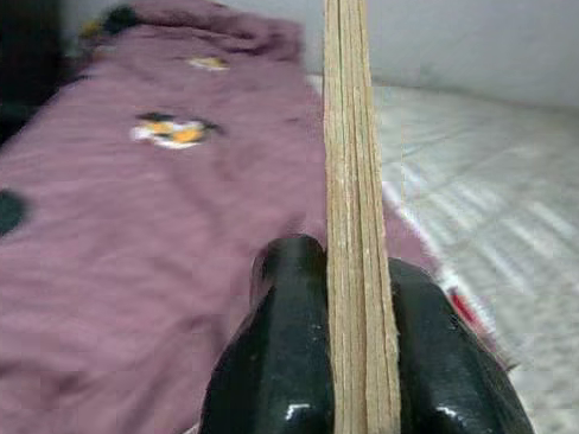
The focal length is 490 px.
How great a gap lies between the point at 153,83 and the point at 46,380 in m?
0.70

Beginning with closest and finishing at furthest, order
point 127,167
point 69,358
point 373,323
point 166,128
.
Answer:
1. point 373,323
2. point 69,358
3. point 127,167
4. point 166,128

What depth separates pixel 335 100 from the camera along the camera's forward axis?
0.324ft

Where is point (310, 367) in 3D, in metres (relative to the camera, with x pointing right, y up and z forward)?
(0.002, -0.018, 0.057)

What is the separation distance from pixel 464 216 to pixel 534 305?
7.35 inches

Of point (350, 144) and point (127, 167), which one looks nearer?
point (350, 144)

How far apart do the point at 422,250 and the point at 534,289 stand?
0.446 feet

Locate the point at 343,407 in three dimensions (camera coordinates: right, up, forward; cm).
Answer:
(0.7, -2.4, 5.9)

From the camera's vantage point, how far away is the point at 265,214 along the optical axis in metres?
0.46

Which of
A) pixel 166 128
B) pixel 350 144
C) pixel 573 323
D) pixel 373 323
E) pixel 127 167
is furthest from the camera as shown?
pixel 166 128

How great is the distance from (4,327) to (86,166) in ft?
0.88

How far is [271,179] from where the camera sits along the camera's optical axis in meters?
0.54

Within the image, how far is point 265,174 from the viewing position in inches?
21.50

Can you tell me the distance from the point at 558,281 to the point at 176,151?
0.45 meters

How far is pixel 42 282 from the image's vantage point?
311mm

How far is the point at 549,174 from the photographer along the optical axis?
842 millimetres

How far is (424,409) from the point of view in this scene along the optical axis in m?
0.05

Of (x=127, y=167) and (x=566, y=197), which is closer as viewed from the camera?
(x=127, y=167)

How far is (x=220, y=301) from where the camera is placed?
326mm

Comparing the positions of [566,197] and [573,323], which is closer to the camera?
[573,323]

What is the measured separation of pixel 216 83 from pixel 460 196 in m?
0.51

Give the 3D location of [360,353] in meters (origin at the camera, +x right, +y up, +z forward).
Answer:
(0.009, -0.018, 0.062)

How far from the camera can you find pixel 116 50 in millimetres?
1068
